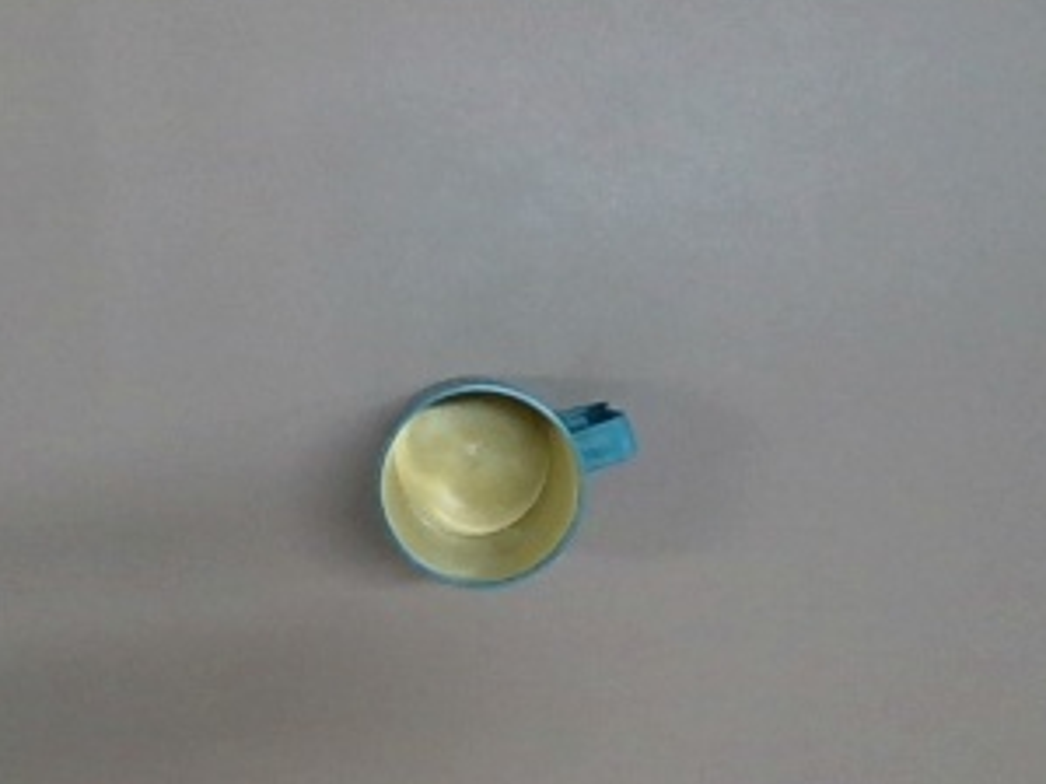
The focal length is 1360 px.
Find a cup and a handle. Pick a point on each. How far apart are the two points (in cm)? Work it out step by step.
Cup: at (484, 463), depth: about 61.2 cm
Handle: at (599, 428), depth: about 59.8 cm
Gap in the image plane: about 5.3 cm
Depth gap = 61.2 - 59.8 = 1.4 cm
Straight-line distance = sqrt(gap in the image plane^2 + depth gap^2) = sqrt(5.3^2 + 1.4^2) = 5.5 cm
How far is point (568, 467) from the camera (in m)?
0.580
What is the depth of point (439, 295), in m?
0.625
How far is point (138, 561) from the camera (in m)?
0.628
